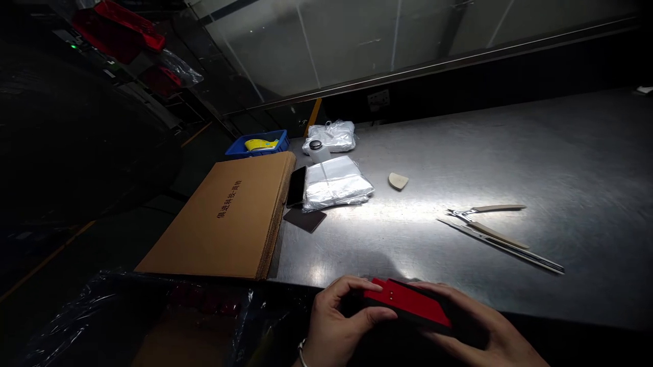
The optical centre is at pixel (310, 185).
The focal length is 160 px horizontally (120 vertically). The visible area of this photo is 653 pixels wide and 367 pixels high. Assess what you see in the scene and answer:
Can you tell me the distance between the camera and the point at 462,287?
0.262 meters

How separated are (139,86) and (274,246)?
357.9 centimetres

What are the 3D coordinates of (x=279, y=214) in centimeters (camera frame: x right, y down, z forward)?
(-8.5, 10.5, 43.8)

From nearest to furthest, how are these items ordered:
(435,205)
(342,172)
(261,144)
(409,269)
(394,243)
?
(409,269)
(394,243)
(435,205)
(342,172)
(261,144)

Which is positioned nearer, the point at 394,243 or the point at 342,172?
the point at 394,243

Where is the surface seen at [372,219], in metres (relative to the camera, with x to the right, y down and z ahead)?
(0.146, 0.108, 0.377)

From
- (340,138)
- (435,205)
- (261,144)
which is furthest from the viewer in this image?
(261,144)

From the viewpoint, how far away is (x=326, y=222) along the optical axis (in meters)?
0.401

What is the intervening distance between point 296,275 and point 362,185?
31.1 cm

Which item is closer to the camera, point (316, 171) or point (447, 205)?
point (447, 205)

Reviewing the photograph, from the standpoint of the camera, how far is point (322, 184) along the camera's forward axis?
45.2 cm

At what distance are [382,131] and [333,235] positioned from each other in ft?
1.714

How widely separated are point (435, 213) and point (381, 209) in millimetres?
108

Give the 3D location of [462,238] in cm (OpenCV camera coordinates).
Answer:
(29.5, 13.5, 31.0)

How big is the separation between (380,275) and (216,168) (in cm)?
67.4

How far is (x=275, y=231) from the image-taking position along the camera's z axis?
40.9 cm

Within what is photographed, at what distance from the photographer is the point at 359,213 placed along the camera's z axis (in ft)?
1.306

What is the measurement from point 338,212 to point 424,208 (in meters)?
0.194

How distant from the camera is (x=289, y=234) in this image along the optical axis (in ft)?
1.341

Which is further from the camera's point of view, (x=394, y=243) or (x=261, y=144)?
(x=261, y=144)

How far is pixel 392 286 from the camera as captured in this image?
0.206 m

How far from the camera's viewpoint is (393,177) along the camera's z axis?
16.96 inches

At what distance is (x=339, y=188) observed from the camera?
430 mm
